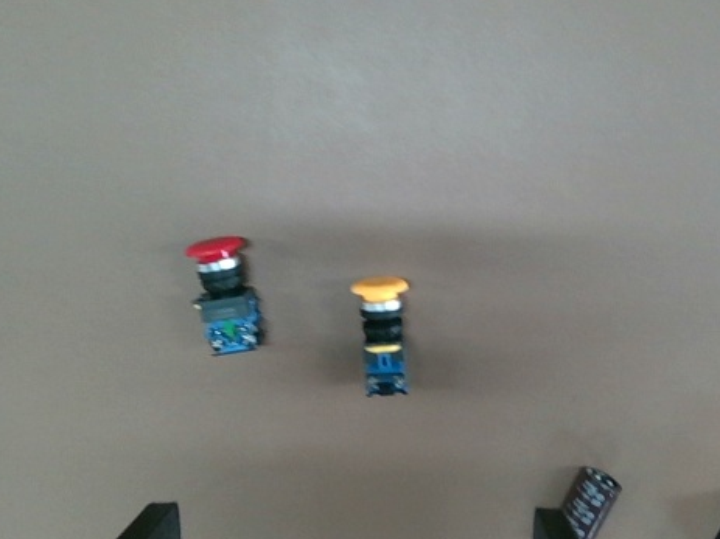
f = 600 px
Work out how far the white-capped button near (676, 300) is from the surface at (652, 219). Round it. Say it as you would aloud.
not visible
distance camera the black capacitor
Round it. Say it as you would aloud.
forty-three centimetres
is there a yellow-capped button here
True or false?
true
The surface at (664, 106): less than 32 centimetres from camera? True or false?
false
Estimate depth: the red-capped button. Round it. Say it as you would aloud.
forty-two centimetres
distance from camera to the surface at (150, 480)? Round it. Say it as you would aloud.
forty-eight centimetres
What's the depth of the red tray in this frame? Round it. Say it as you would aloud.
no red tray visible
